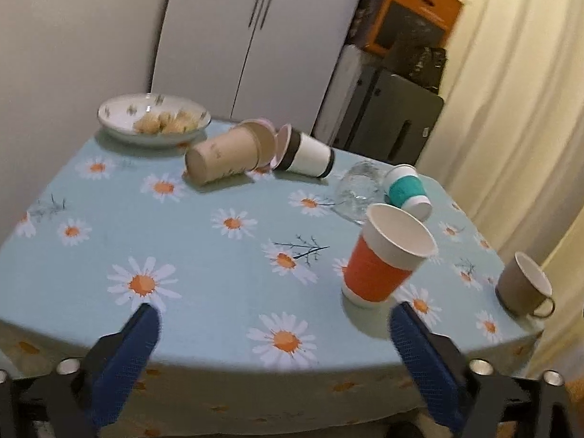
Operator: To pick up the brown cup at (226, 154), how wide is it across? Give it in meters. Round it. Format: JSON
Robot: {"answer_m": 0.06}
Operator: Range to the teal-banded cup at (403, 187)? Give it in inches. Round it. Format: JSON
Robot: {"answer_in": 18}
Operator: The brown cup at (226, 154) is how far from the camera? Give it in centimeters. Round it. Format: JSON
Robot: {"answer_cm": 37}
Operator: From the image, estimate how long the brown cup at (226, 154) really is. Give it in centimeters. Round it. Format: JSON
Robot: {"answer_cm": 10}
